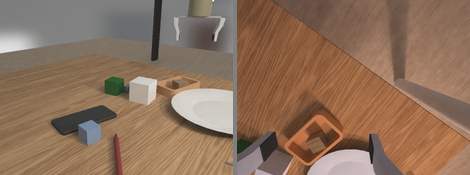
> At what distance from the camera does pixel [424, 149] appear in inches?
12.1 inches
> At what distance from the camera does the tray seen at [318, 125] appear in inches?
11.3 inches
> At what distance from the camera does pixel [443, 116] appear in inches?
18.0 inches
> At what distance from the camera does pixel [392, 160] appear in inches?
12.5 inches
